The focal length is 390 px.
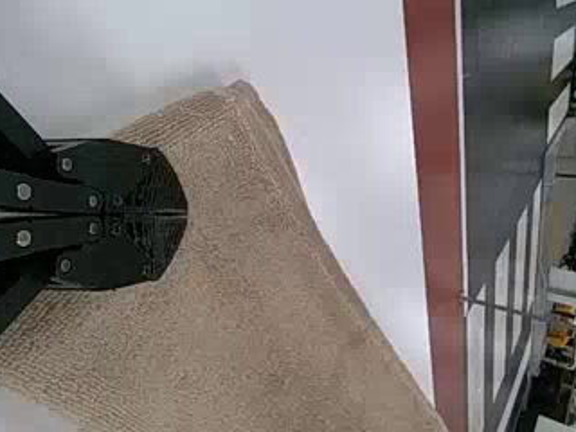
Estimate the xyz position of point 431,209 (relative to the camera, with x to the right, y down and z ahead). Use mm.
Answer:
(982, -43, 2605)

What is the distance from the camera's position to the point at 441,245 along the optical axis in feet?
9.370

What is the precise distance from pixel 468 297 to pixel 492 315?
4.221ft

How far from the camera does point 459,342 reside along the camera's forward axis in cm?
346.7

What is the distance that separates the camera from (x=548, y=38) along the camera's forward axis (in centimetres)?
465.8

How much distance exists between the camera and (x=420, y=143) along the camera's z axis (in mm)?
2333

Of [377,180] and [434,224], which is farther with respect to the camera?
[434,224]

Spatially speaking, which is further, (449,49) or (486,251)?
(486,251)

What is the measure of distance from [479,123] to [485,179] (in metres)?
0.568

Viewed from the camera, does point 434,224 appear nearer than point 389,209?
No

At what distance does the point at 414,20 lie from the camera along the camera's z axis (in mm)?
2092

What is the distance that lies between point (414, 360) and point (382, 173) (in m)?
0.284

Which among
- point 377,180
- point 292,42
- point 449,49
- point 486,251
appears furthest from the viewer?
point 486,251

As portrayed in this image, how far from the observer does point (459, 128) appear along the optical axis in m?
2.765

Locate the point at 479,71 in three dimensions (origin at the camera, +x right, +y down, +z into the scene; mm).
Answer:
(1492, -1128, 2912)

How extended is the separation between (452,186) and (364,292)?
272.3cm

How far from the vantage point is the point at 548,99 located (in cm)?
520.1

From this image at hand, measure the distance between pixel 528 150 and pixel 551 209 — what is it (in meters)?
2.363

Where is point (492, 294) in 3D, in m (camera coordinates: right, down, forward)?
(2.242, 0.860, 4.113)

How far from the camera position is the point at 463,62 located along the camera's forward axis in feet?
8.693

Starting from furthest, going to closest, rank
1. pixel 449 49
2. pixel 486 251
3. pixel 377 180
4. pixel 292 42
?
pixel 486 251 → pixel 449 49 → pixel 377 180 → pixel 292 42

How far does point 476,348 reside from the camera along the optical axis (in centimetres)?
388.8

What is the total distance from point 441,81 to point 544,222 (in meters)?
4.866
